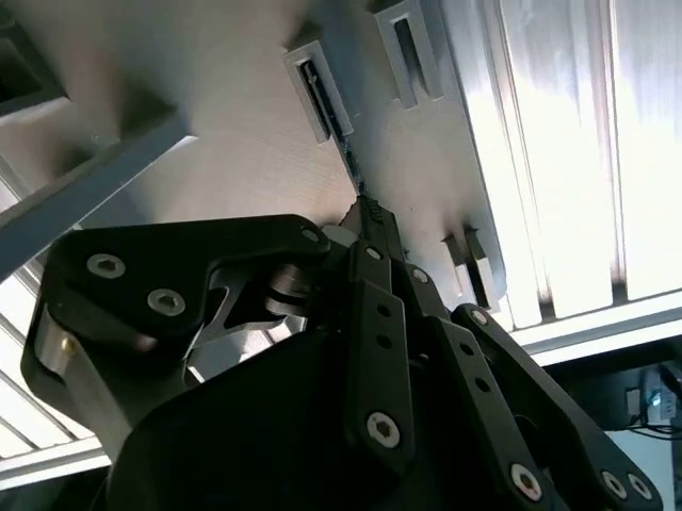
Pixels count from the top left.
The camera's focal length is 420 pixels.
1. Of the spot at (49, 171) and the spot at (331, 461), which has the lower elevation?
the spot at (49, 171)
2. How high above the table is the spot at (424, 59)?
~2.5 cm
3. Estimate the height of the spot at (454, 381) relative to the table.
~12.7 cm
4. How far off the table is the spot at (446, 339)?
~11.4 cm
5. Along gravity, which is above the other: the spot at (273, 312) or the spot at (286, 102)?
the spot at (273, 312)
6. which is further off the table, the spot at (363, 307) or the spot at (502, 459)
the spot at (502, 459)
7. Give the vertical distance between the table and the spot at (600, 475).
~13.9 cm
